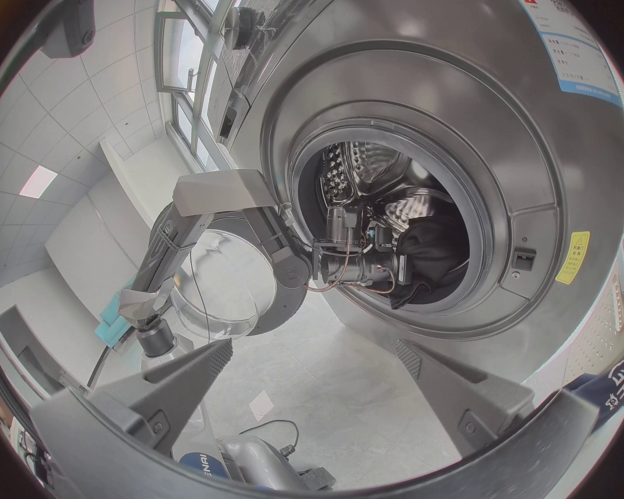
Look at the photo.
The depth of the spot at (417, 294) exceeds that of the spot at (431, 152) by 16.5 centimeters.
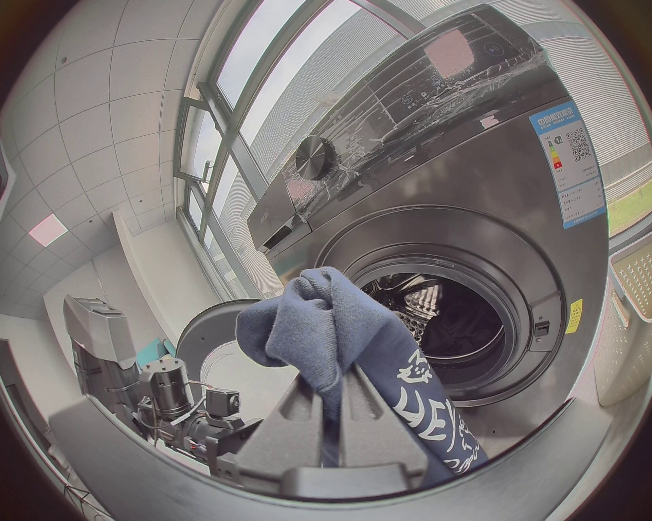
The depth of the spot at (209, 238) exceeds that of the spot at (212, 189) by 98.9 centimeters.
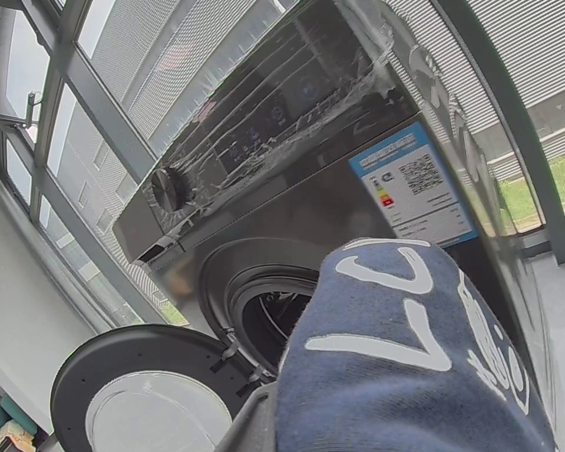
The depth of the spot at (25, 309) exceeds that of the spot at (208, 349) by 229.8 centimeters.
